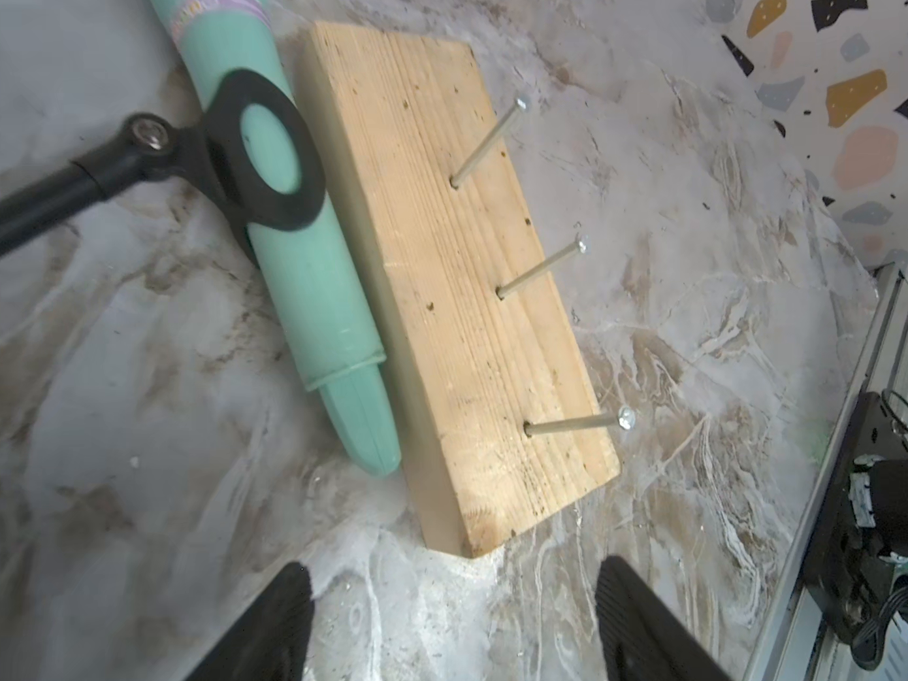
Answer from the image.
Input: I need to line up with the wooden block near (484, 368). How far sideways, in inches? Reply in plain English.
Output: Seen from the wrist camera, the wooden block near (484, 368) is offset from the fingertips by 0.5 inches to the right.
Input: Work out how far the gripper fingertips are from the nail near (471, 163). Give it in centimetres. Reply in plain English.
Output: The gap between the jaw tips and the nail near (471, 163) is about 14.5 centimetres.
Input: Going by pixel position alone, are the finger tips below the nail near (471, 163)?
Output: Yes.
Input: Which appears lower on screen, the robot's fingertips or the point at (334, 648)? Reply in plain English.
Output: In the picture, the point at (334, 648) appears lower than the robot's fingertips.
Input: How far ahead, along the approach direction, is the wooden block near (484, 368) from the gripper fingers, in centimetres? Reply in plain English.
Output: Along where the gripper points, the separation between its tips and the wooden block near (484, 368) is 8.5 centimetres.
